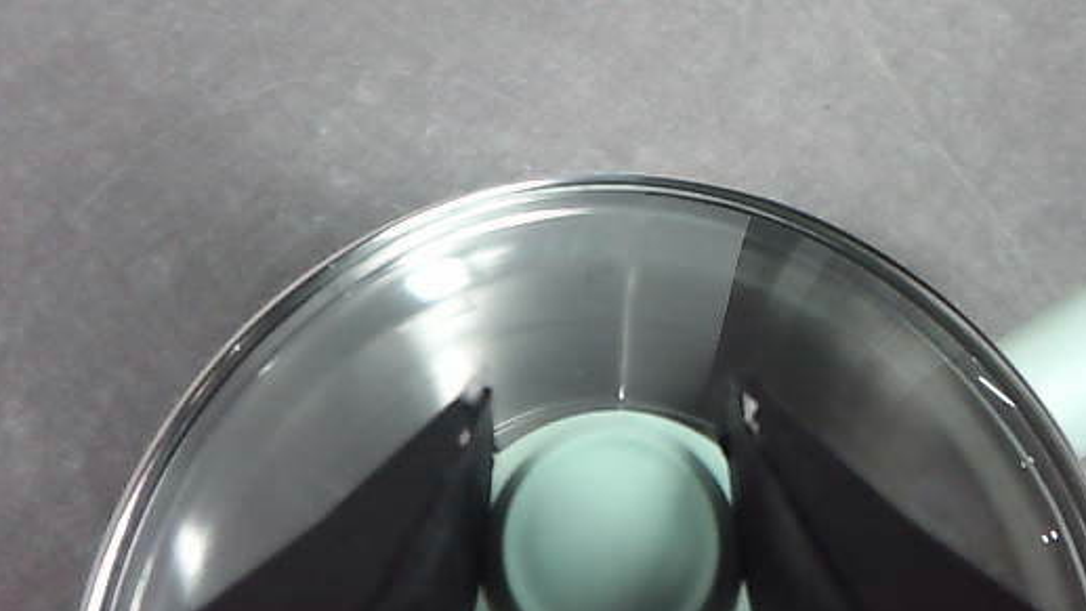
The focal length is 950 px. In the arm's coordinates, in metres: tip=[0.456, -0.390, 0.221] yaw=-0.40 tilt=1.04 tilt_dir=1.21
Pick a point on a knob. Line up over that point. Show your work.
Knob: pixel (612, 553)
Where the gripper would land: (618, 412)
Offset right in the image ≈ -0.001 m
Offset up in the image ≈ -0.019 m
Image right, in the arm's axes = (cos(yaw), sin(yaw)) = (cos(-0.40), sin(-0.40)) = (0.921, -0.389)
Image up, in the arm's axes = (-sin(yaw), cos(yaw)) = (0.389, 0.921)
Move = offset right · image right + offset up · image up = -0.001 · (0.921, -0.389) + (-0.019) · (0.389, 0.921) = (-0.008, -0.017) m
Goal = tip + move = (0.456, -0.390) + (-0.008, -0.017) = (0.448, -0.407) m
Length of the move = √((-0.008)² + (-0.017)²) = 0.019 m
Lined up to begin with (within 0.02 m)? 0.019 < 0.02, so yes
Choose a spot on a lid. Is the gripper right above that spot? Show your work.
Lid: pixel (555, 307)
Where the gripper would land: (618, 412)
Offset right in the image ≈ -0.016 m
Offset up in the image ≈ 0.049 m
Image right, in the arm's axes = (cos(yaw), sin(yaw)) = (cos(-0.40), sin(-0.40)) = (0.921, -0.389)
Image up, in the arm's axes = (-sin(yaw), cos(yaw)) = (0.389, 0.921)
Move = offset right · image right + offset up · image up = -0.016 · (0.921, -0.389) + 0.049 · (0.389, 0.921) = (0.004, 0.051) m
Goal = tip + move = (0.456, -0.390) + (0.004, 0.051) = (0.460, -0.339) m
Length of the move = √(0.004² + 0.051²) = 0.051 m
Lined up (within 0.02 m)? 0.051 ≥ 0.02, so no
